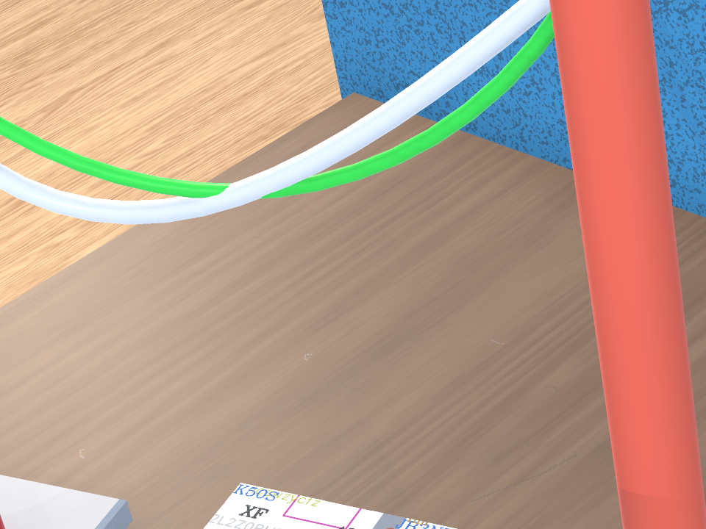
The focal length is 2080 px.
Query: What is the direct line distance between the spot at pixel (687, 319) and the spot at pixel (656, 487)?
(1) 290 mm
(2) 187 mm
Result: (1)
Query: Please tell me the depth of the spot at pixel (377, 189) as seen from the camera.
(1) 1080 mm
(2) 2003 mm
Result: (1)
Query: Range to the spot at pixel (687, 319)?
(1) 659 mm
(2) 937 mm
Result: (2)
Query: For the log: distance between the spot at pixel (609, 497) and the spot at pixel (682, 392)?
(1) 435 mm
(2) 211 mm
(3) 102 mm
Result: (2)
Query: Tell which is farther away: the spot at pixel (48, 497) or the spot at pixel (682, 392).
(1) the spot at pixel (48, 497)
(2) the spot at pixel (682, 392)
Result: (1)
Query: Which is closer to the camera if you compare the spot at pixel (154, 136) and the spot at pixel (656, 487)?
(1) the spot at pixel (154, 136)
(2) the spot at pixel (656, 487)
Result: (2)
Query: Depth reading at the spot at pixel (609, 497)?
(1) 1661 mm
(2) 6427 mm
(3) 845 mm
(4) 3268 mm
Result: (3)
